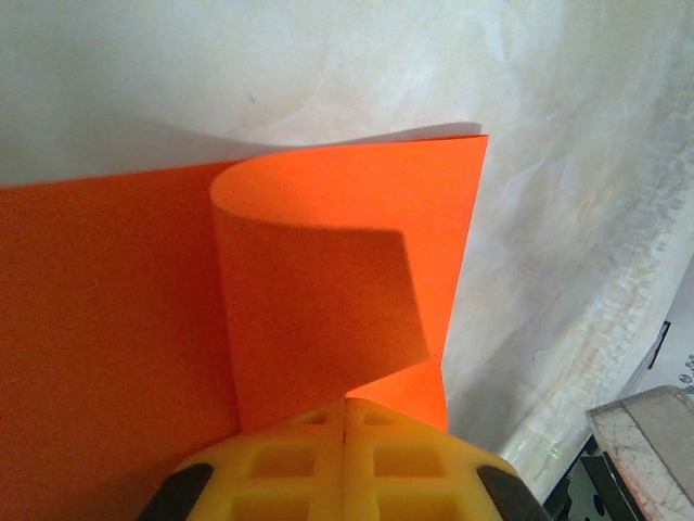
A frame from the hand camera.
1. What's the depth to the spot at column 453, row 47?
7.8 centimetres
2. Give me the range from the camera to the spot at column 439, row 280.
10.1 centimetres
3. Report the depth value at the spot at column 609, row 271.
22.9 centimetres
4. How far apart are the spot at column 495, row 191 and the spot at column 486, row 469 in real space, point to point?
6.9 centimetres
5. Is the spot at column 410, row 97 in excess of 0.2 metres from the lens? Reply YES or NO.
NO
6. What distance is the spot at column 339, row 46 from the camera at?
6.1 centimetres
